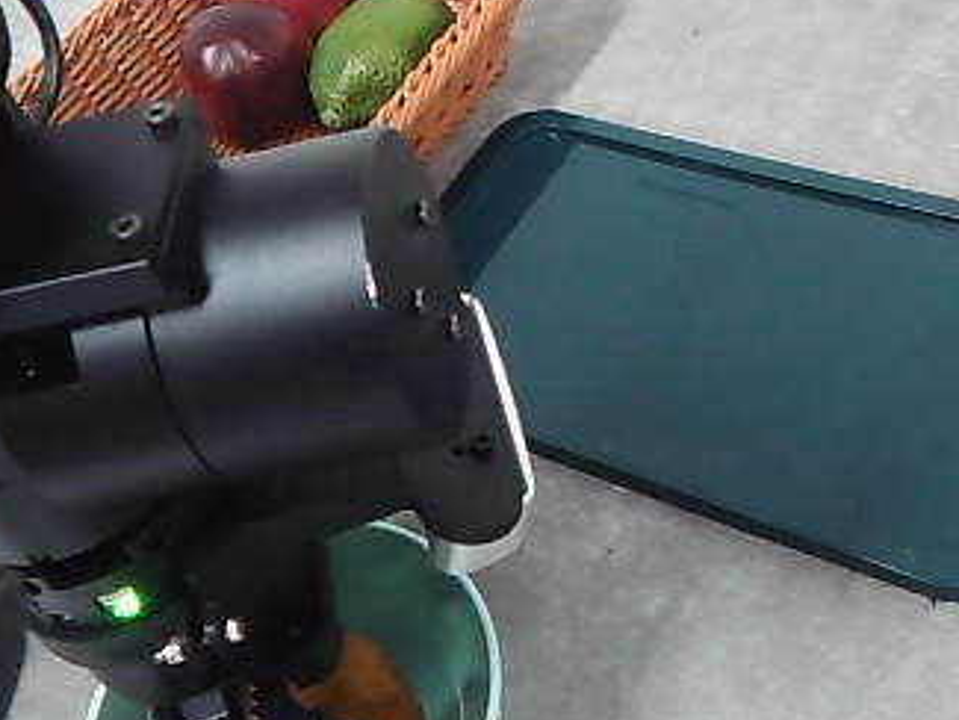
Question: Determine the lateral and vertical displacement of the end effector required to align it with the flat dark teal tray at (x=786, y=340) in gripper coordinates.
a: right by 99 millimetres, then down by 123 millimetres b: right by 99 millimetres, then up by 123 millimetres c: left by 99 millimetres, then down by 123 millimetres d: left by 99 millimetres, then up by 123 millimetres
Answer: a

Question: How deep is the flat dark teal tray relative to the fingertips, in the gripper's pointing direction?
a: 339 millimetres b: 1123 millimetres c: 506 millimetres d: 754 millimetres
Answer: a

